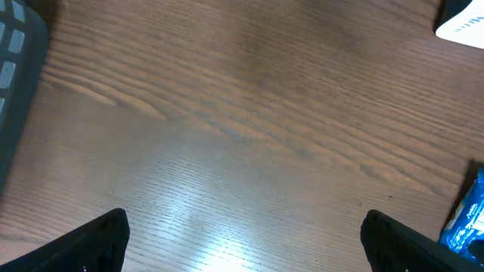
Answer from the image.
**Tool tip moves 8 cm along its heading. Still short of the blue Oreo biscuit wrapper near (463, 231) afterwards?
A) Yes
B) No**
A

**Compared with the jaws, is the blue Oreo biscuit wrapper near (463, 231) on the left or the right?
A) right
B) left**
A

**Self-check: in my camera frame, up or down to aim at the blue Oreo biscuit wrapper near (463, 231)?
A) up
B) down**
B

